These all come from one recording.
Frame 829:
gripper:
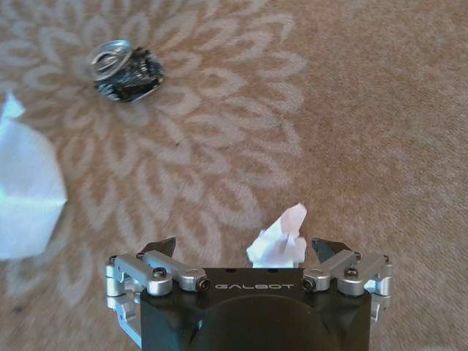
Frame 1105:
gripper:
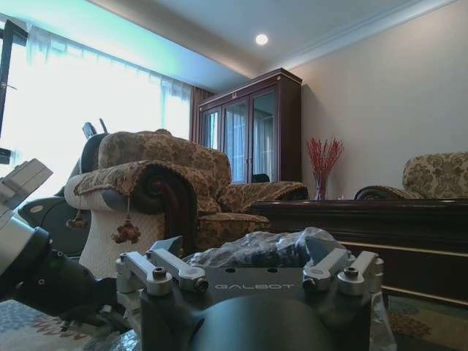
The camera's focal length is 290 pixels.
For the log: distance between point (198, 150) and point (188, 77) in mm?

2352

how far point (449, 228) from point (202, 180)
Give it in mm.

1489

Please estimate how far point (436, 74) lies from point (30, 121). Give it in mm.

3944

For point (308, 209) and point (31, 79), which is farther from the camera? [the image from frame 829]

point (31, 79)

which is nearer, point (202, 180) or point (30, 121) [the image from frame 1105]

point (202, 180)

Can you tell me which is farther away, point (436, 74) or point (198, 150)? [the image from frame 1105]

point (436, 74)

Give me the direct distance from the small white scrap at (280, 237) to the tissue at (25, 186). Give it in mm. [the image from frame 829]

249

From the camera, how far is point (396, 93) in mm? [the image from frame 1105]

2706

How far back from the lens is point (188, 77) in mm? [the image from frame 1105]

4074

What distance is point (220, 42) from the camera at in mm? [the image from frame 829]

337

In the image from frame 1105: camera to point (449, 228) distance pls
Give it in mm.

566

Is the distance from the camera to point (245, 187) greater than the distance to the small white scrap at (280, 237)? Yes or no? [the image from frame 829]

yes

